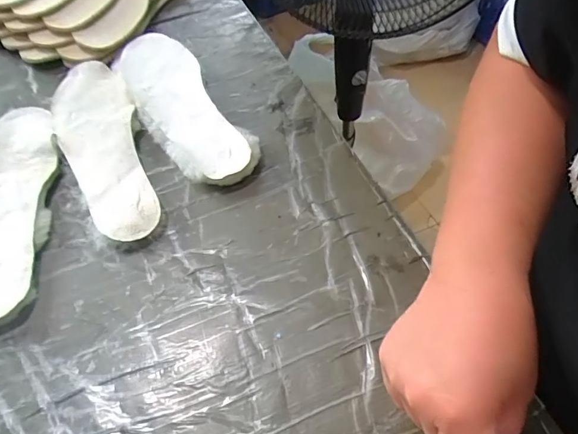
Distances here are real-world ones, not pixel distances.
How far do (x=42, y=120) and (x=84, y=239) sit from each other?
0.592ft

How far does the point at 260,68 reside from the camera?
0.595 metres

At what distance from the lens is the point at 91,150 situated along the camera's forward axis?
1.623ft

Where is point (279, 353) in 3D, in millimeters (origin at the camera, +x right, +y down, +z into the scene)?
(-8, 116, 384)

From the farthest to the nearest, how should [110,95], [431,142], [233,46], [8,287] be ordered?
1. [431,142]
2. [233,46]
3. [110,95]
4. [8,287]

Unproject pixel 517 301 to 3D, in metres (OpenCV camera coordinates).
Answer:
(0.124, 0.046, 0.247)

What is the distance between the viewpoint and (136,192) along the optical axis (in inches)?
18.21

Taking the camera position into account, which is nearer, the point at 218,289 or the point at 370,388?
the point at 370,388

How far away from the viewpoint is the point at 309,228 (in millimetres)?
451

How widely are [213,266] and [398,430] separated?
0.213 m

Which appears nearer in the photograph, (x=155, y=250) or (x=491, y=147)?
(x=491, y=147)

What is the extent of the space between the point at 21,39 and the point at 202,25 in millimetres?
238

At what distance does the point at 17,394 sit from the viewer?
362 millimetres

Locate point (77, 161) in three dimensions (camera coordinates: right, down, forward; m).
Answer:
(-0.229, -0.060, 0.488)

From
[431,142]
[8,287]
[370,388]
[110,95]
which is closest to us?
[370,388]

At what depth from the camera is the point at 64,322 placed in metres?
0.403

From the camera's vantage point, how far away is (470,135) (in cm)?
31.9

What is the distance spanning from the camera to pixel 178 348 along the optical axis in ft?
1.285

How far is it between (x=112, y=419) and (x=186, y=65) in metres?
0.411

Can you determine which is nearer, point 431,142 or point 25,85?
point 25,85

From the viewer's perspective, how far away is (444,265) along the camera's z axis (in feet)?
0.890

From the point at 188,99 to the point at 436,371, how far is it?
417 millimetres

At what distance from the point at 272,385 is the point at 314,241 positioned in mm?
141
